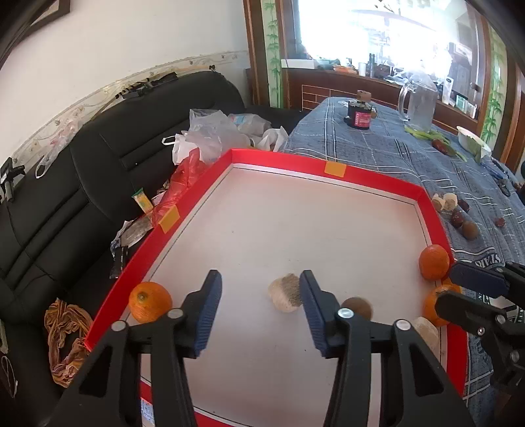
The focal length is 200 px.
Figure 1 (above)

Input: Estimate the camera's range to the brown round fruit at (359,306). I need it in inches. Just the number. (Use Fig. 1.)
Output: 4.4
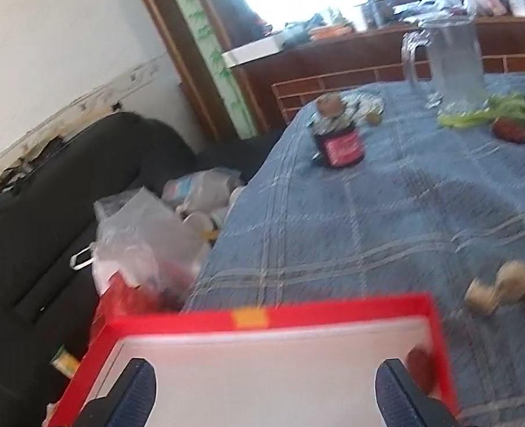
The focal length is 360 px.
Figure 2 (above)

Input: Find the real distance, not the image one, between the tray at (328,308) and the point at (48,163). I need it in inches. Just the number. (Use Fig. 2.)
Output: 43.0
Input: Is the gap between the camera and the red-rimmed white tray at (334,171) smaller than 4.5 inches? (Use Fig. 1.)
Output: No
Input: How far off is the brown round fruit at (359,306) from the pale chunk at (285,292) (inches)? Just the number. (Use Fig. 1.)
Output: 2.0
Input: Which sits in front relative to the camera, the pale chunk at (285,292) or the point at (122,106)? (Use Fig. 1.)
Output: pale chunk at (285,292)
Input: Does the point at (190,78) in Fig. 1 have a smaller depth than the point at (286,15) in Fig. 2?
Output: Yes
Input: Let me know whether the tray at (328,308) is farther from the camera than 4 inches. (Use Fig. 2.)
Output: Yes
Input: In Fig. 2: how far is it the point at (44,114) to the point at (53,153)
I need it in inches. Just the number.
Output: 8.0
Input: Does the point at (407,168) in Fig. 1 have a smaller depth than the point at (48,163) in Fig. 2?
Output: Yes
